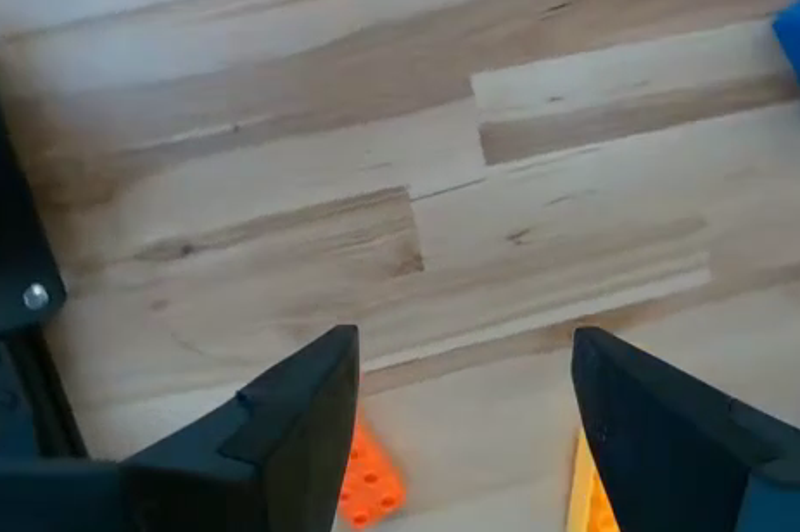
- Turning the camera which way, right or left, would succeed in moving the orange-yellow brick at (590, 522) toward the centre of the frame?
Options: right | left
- right
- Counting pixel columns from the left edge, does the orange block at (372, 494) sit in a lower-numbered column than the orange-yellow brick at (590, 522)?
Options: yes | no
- yes
